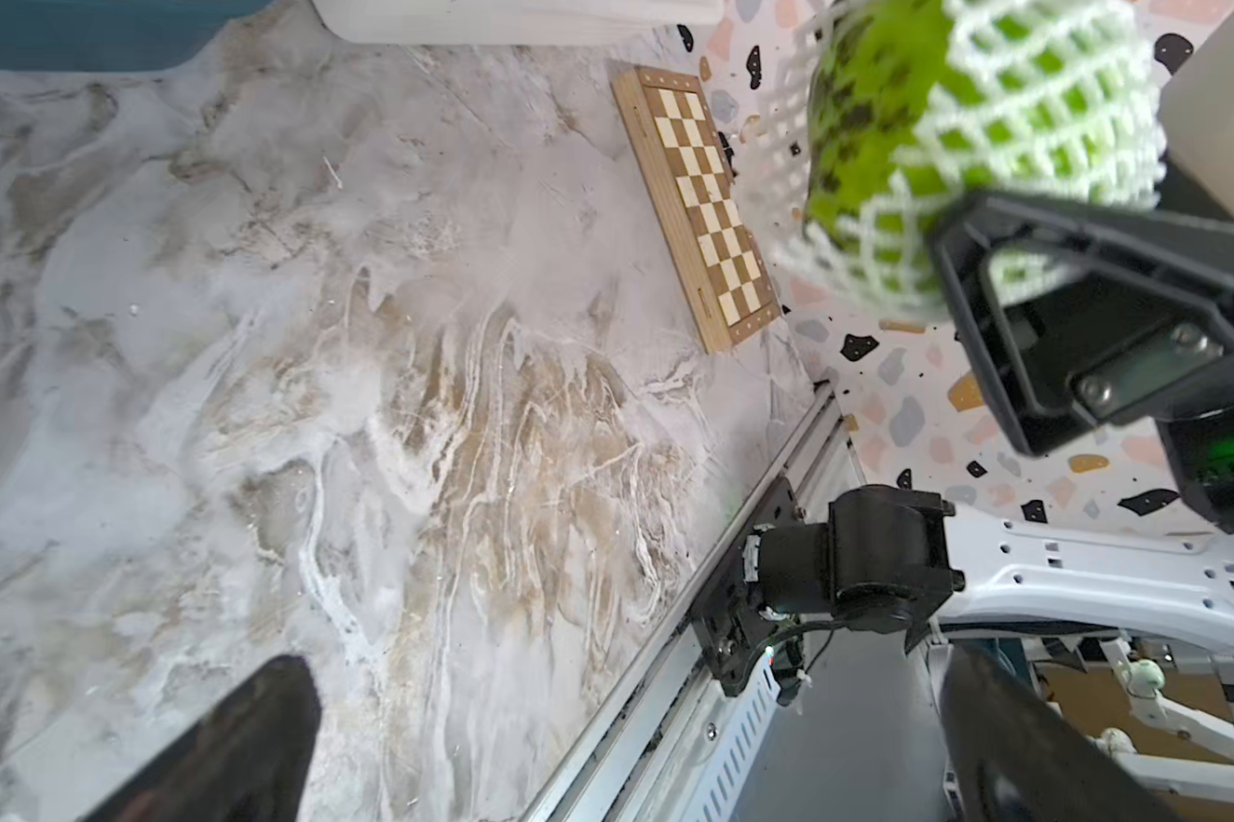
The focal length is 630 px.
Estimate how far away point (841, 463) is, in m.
0.720
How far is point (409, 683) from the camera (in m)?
0.275
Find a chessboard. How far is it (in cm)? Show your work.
Location: (662, 104)
Edge pixels: (649, 68), (745, 338)
Size in pixels = √((745 − 649)² + (338 − 68)²) = 287 px
Real size ≈ 23.6 cm
Distance = focal length × real size / size in pixels = 630 × 23.6 / 287 = 51.8 cm
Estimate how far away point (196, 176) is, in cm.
26.1
